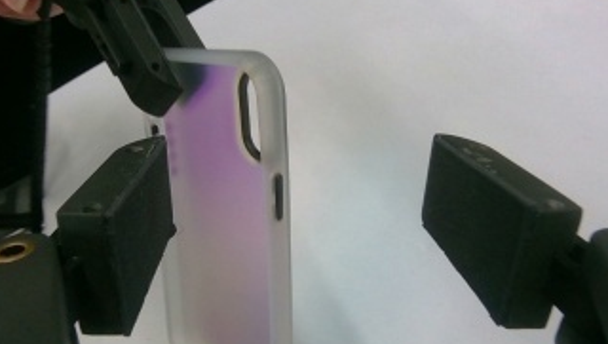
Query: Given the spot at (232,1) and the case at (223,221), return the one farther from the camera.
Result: It would be the spot at (232,1).
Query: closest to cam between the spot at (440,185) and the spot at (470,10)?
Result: The spot at (440,185), I think.
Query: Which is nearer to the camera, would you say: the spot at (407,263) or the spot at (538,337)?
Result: I'd say the spot at (538,337).
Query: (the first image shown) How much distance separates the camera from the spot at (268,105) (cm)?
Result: It's about 12.0 centimetres away.
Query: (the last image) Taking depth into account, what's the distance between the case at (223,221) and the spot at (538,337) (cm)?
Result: About 16.5 centimetres, straight-line.
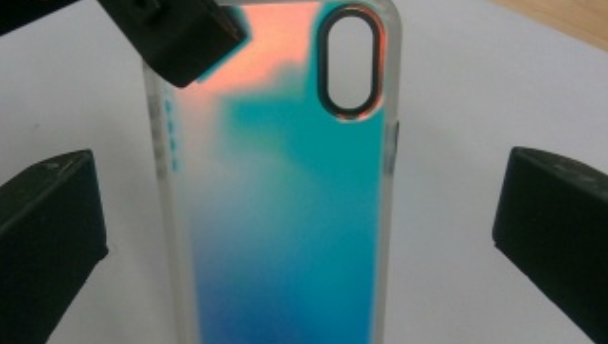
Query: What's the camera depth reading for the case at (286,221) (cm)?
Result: Approximately 12.9 centimetres.
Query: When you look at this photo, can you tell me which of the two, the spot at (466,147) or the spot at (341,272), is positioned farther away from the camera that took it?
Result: Farther: the spot at (466,147)
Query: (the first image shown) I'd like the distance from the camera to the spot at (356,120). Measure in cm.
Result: Estimated at 32.4 centimetres.
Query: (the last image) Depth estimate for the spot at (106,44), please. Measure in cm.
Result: Depth: 37.1 centimetres.
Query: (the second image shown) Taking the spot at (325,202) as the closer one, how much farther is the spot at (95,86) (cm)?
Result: The gap is 21.1 centimetres.
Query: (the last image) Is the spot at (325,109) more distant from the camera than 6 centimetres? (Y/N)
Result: Y
